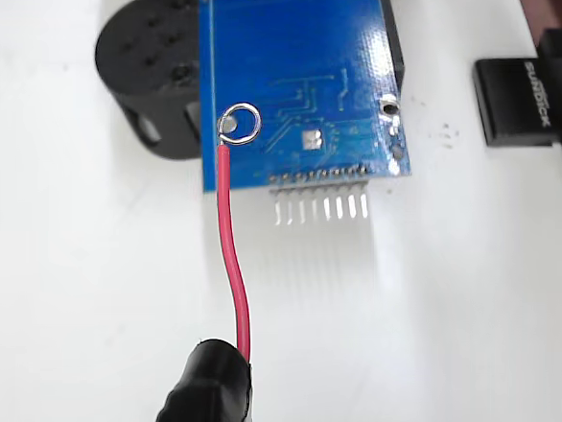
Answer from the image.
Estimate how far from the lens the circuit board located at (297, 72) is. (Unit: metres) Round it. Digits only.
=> 0.29
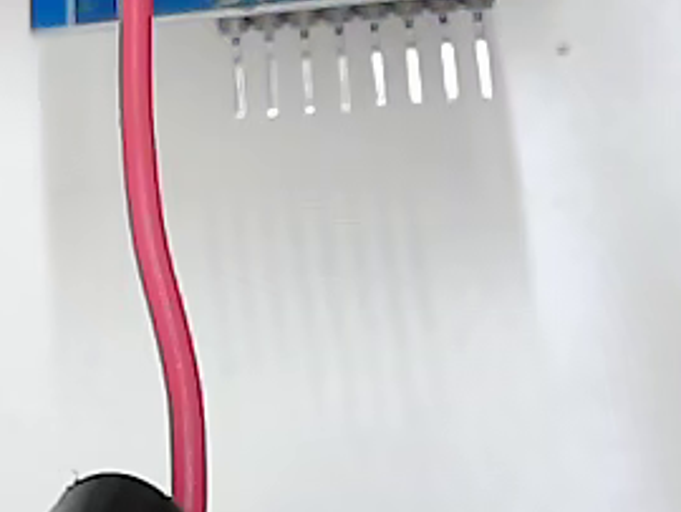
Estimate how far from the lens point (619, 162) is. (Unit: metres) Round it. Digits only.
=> 0.32
